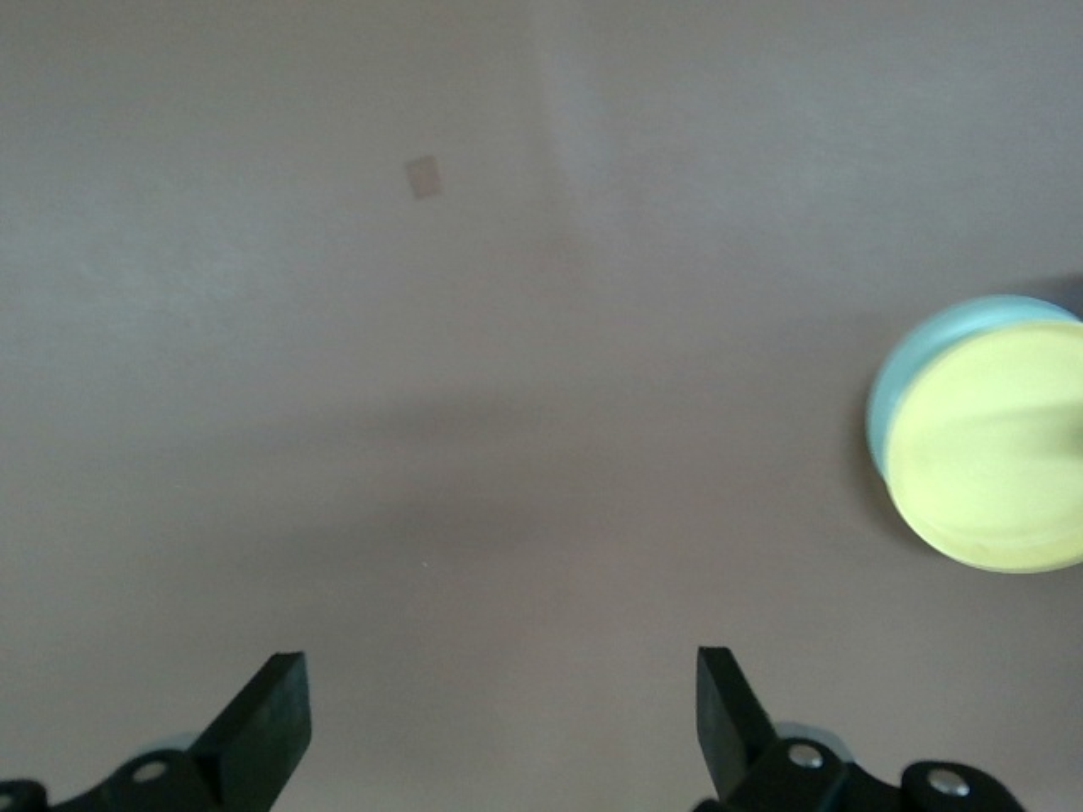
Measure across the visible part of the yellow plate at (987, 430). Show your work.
Physical size ≈ 17.5 cm
Opposite edges: (984, 334), (984, 569)
Size in pixels = 569 - 334 = 235 px
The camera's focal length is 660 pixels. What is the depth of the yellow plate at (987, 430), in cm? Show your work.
Distance from the camera = focal length · physical size / size in pixels = 660 · 17.5 / 235 = 49.1 cm
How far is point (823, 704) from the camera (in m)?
0.562
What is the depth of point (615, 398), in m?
0.523
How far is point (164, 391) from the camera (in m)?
0.555
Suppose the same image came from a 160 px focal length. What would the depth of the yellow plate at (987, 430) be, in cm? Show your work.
Distance from the camera = focal length · physical size / size in pixels = 160 · 17.5 / 235 = 11.9 cm
